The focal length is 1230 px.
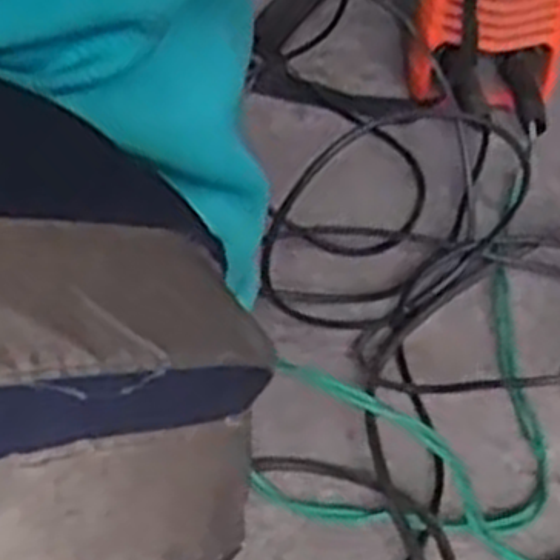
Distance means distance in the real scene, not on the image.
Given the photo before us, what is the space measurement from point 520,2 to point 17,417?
0.728m

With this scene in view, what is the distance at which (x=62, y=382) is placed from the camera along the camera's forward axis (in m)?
0.181

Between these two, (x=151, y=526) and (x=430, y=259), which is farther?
(x=430, y=259)

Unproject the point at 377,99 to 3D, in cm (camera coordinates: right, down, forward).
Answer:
(7.2, -13.3, 90.5)

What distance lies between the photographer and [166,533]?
0.196m

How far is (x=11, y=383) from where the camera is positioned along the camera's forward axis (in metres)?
0.177

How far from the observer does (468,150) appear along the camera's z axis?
826mm

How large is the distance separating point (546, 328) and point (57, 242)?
1.946 ft

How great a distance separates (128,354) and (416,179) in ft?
2.135

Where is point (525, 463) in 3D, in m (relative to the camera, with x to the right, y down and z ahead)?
(0.133, 0.100, 0.666)

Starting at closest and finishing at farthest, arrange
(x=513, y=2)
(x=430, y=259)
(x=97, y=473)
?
(x=97, y=473)
(x=430, y=259)
(x=513, y=2)

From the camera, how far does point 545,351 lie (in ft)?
2.431

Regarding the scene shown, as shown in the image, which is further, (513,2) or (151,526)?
(513,2)

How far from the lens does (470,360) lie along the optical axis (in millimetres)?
724

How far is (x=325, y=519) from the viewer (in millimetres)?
624

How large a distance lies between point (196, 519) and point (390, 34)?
0.760m

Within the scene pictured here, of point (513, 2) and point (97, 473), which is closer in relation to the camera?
point (97, 473)

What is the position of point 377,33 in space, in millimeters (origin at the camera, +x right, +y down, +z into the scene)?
(73, -185, 925)

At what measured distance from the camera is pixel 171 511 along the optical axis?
0.197 m

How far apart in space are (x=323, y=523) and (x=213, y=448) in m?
0.427

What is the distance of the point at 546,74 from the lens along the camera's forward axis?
0.860 m

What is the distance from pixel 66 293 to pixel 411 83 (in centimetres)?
72.5

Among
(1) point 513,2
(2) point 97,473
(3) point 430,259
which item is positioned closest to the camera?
(2) point 97,473
